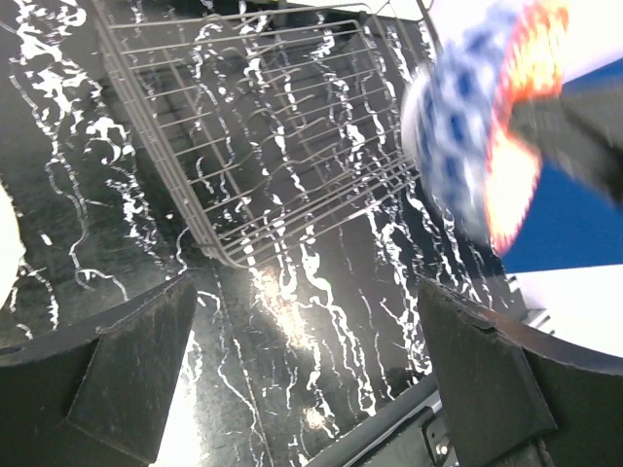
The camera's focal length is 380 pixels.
If the gripper were to line up with the rack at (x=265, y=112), would it shift left or right?
Answer: Left, that's it.
I want to know how far the rack is from the camera. (Unit: centimeters)
Answer: Somewhere near 45.7cm.
